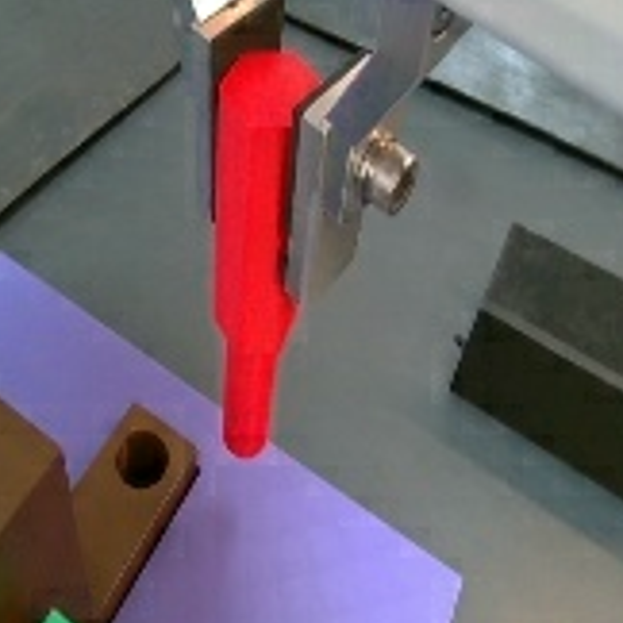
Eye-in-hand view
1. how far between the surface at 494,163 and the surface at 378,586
13.0 inches.
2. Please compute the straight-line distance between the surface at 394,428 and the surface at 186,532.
5.7 inches.
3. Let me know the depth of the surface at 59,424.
9.0 inches.
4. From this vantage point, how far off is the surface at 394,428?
12.8 inches.
